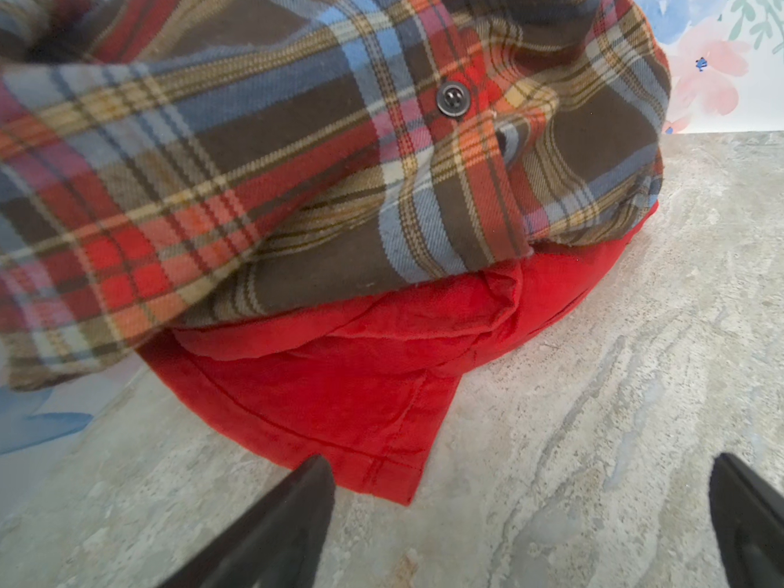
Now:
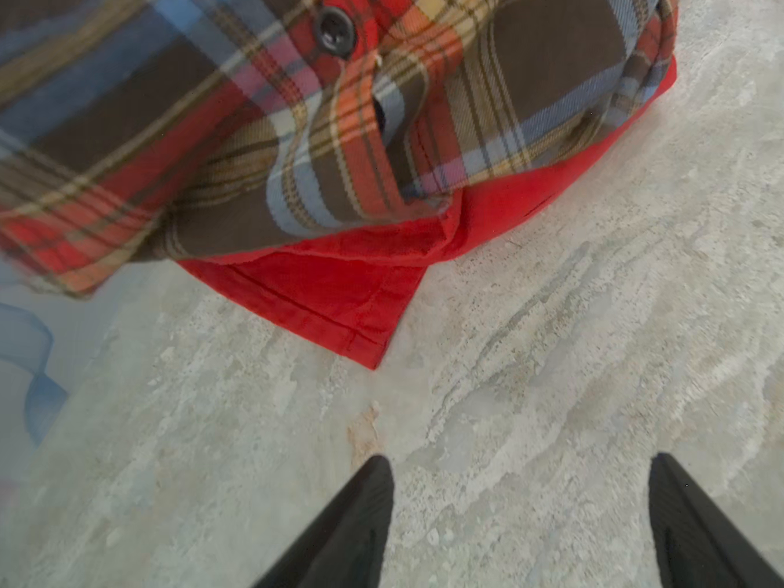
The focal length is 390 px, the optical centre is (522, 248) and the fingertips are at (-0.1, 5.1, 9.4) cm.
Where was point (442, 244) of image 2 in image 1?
[508, 314]
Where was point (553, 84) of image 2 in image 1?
[608, 157]
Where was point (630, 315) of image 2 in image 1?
[687, 397]
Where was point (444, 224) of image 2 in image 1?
[513, 291]
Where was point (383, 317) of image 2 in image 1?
[416, 437]
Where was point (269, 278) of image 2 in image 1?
[271, 410]
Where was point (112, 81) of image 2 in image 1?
[291, 92]
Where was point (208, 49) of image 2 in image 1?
[364, 90]
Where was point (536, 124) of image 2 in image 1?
[601, 184]
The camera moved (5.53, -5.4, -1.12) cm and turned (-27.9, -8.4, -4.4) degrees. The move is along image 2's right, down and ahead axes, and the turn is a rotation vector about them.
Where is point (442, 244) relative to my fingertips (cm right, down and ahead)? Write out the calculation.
In image 1: (508, 314)
Lens distortion: small
Without the rotation = (508, 314) rotated by (27.9, 8.4, 4.4) degrees = (569, 120)
Shift in x = 569 − 442 = 127 px
Pixels from centre = 569 − 522 = 47 px
Depth = (focal length × move right − pixels from centre × move ahead) ÷ shift = (390 × 5.53 − 47 × (-1.12)) ÷ 127 = (2156.7 − (-52.64)) ÷ 127 = 2209.34 ÷ 127 = 17.4 cm
Right of the camera = (x − centre x) × depth ÷ focal length = (442 − 522) × 17.4 ÷ 390 = -3.6 cm
Down from the camera = (y − centre y) × depth ÷ focal length = (244 − 248) × 17.4 ÷ 390 = -0.2 cm
From the fingertips = (right, down, depth) − fingertips = (-3.6, -0.2, 17.4) − (-0.1, 5.1, 9.4) = (-3.5, -5.3, 8.0) cm
Would closing now pinch that exact spot? no
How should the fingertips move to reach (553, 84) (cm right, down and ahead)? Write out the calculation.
In image 1: (608, 157)
Lens distortion: small
Without the rotation = (608, 157) rotated by (27.9, 8.4, 4.4) degrees = (726, -92)
Shift in y = -92 − 84 = -176 px
Pixels from centre = -92 − 248 = -340 px
Depth = (focal length × move down − pixels from centre × move ahead) ÷ shift = (390 × (-5.4) − (-340) × (-1.12)) ÷ (-176) = (-2106 − 380.8) ÷ (-176) = -2486.8 ÷ (-176) = 14.1 cm
Right of the camera ≈ 1.1 cm
Down from the camera ≈ -5.5 cm
From the fingertips = (right, down, depth) − fingertips = (1.1, -5.5, 14.1) − (-0.1, 5.1, 9.4) = (1.2, -10.6, 4.7) cm
Would closing now pinch that exact spot? no
